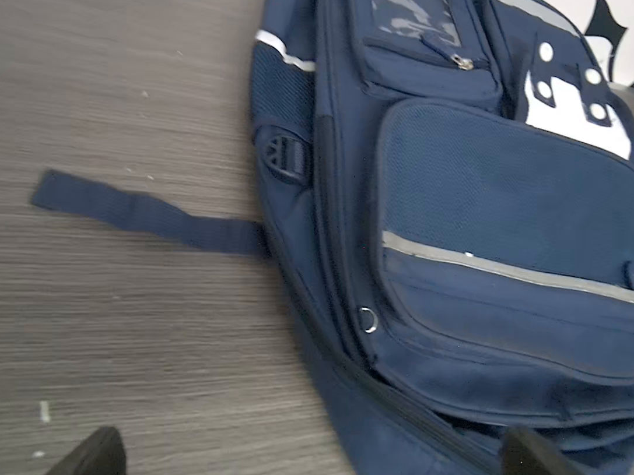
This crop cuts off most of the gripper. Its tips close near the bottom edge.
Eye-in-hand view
Left/right offset of the backpack at (491, 228) with respect to the end effector? -> Right by 118 millimeters
Tell me the along-axis distance from the gripper's tips to the backpack at (491, 228). -> 157 millimeters
